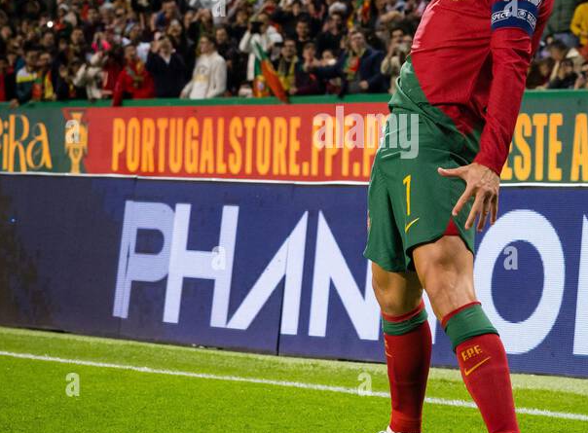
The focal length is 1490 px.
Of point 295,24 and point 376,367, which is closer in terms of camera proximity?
point 376,367

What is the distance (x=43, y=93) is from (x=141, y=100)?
2.52 meters

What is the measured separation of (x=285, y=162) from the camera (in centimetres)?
1803

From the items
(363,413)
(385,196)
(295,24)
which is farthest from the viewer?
(295,24)

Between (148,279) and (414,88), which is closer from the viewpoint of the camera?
(414,88)

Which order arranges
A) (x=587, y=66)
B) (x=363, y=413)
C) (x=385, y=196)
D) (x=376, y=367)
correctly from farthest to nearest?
(x=587, y=66), (x=376, y=367), (x=363, y=413), (x=385, y=196)

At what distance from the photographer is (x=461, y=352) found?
18.1 ft

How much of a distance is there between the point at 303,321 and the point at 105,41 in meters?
12.0

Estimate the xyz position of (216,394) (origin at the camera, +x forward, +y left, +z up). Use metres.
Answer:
(8.51, 0.44, -1.01)

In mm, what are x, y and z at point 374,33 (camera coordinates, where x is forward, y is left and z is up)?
(17442, -942, 2148)

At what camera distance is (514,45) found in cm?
532

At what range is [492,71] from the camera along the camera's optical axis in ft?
18.5

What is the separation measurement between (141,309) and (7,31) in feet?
40.8

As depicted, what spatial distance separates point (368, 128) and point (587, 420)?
9.37m

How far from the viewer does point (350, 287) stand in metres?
10.1

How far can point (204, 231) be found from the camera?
11129 mm

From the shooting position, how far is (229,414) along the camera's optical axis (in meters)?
7.78

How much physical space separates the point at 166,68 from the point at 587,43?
6.39m

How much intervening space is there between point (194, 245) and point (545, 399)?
370 cm

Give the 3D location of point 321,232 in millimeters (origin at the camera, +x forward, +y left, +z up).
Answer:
(10415, -194, -108)

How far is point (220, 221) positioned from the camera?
11043 millimetres

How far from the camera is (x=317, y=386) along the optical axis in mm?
8837

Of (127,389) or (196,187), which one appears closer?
(127,389)
